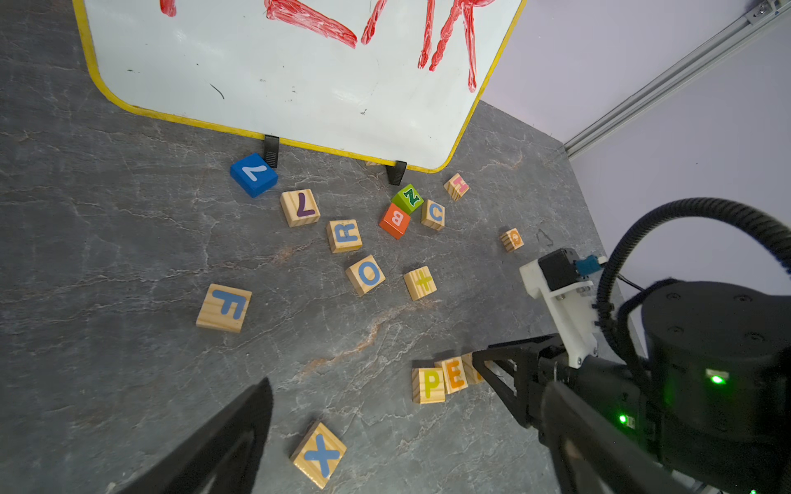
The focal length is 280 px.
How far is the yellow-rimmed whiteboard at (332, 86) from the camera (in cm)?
26.4
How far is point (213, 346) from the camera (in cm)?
21.7
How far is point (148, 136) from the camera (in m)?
0.247
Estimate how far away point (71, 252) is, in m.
0.196
